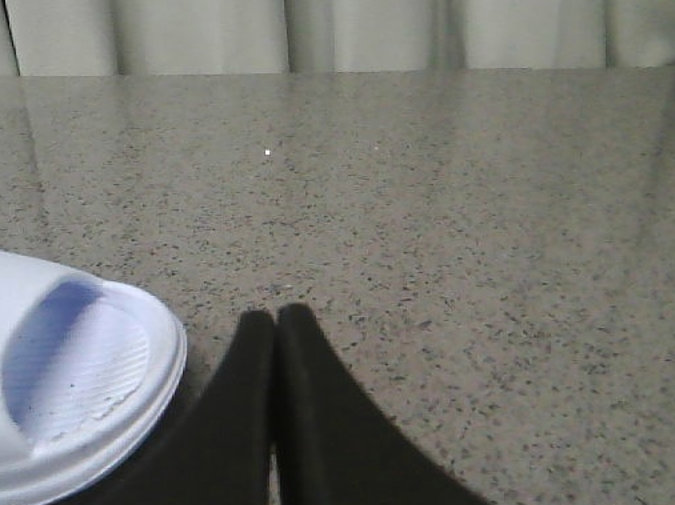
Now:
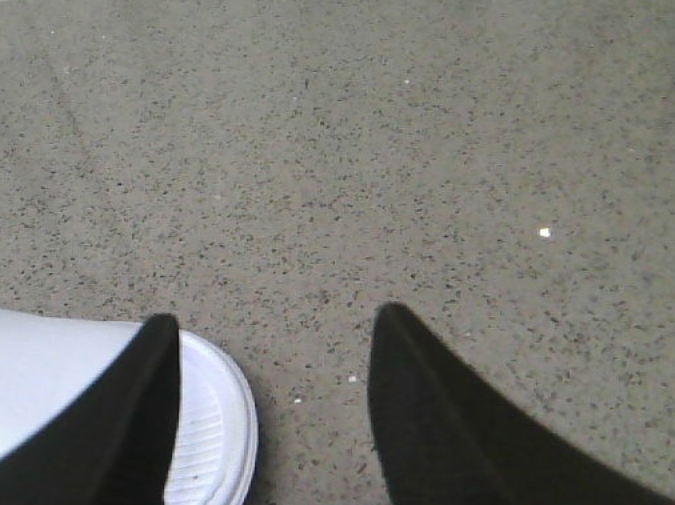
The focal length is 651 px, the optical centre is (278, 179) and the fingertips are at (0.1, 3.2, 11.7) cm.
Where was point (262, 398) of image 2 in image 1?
[195, 365]
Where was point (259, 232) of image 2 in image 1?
[216, 239]
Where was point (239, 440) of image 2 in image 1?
[162, 363]
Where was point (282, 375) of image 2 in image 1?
[220, 347]
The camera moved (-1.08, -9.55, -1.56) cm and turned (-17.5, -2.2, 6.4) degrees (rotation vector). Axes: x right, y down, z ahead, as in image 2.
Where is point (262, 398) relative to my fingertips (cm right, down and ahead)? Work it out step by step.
Match in image 1: (195, 365)
Lens distortion: small
With the camera's turn undone = (195, 365) rotated by (17.5, 2.2, -6.4) degrees = (233, 168)
Shift in y = 168 − 398 = -230 px
Pixels from centre = 168 − 179 = -11 px
Depth = (focal length × move down − pixels from centre × move ahead) / shift = (651 × (-9.55) − (-11) × (-1.56)) / (-230) = (-6217.05 − 17.16) / (-230) = -6234.21 / (-230) = 27.1 cm
Right of the camera = (x − centre x) × depth / focal length = (262 − 278) × 27.1 / 651 = -0.7 cm
Down from the camera = (y − centre y) × depth / focal length = (398 − 179) × 27.1 / 651 = 9.1 cm
Offset = (right, down, depth) − fingertips = (-0.7, 9.1, 27.1) − (0.1, 3.2, 11.7) = (-0.8, 5.9, 15.4) cm
If I closed now, would that point be between the fingertips? no
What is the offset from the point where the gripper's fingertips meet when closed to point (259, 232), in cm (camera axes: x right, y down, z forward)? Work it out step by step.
Match in image 1: (216, 239)
Lens distortion: small
With the camera's turn undone = (216, 239) rotated by (17.5, 2.2, -6.4) degrees = (236, 44)
Shift in y = 44 − 232 = -188 px
Pixels from centre = 44 − 179 = -135 px
Depth = (focal length × move down − pixels from centre × move ahead) / shift = (651 × (-9.55) − (-135) × (-1.56)) / (-188) = (-6217.05 − 210.6) / (-188) = -6427.65 / (-188) = 34.2 cm
Right of the camera = (x − centre x) × depth / focal length = (259 − 278) × 34.2 / 651 = -1.0 cm
Down from the camera = (y − centre y) × depth / focal length = (232 − 179) × 34.2 / 651 = 2.8 cm
Offset = (right, down, depth) − fingertips = (-1.0, 2.8, 34.2) − (0.1, 3.2, 11.7) = (-1.1, -0.4, 22.5) cm
If I closed now, would that point be between the fingertips? no
